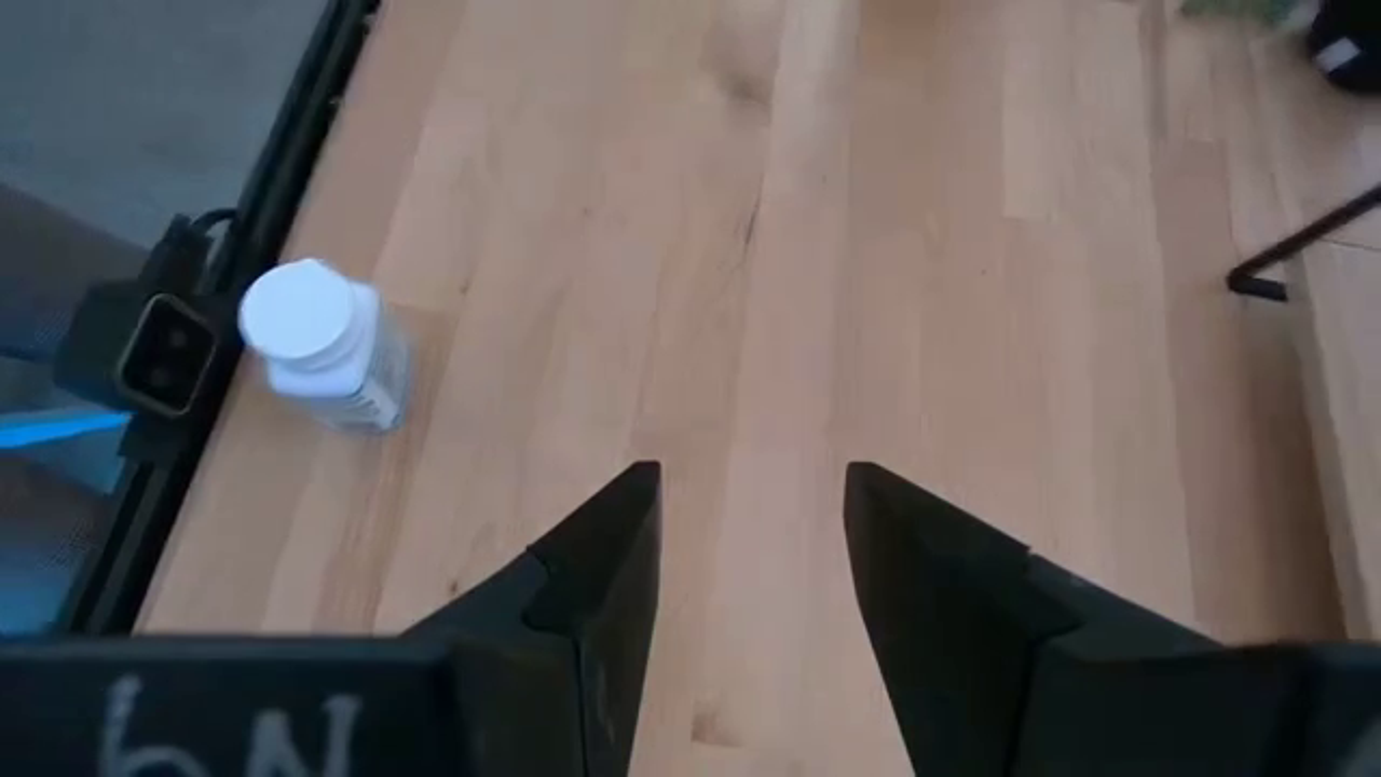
For a two-finger grasp, how wide is the white bottle? Give it in inches. Write numbers in words.
Answer: two inches
